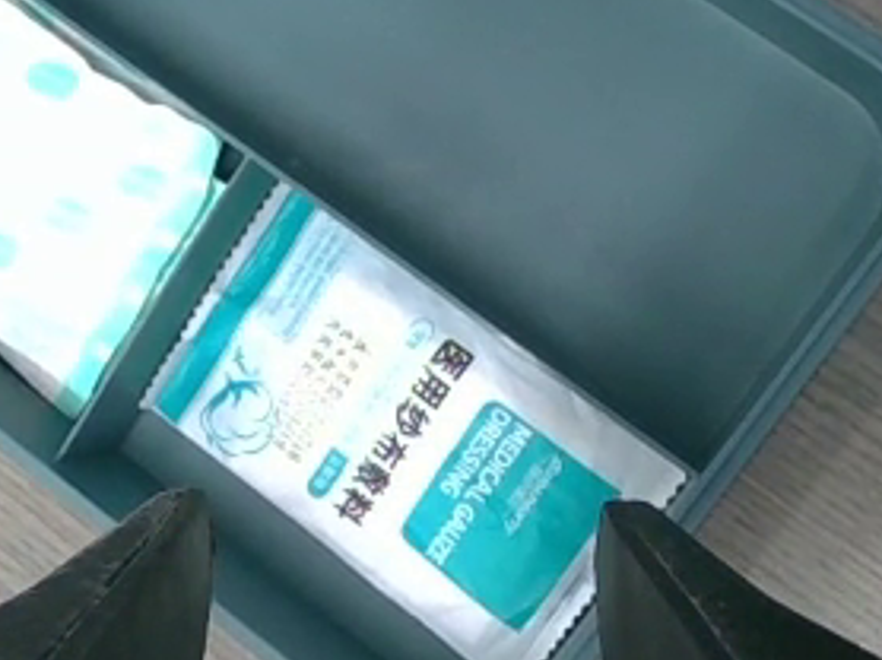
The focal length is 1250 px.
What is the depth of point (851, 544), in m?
0.24
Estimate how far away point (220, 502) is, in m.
0.27
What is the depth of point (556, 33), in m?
0.25
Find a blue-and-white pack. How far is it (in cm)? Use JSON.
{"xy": [423, 448], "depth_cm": 24.9}
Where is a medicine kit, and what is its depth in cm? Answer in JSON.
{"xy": [480, 74], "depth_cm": 25.1}
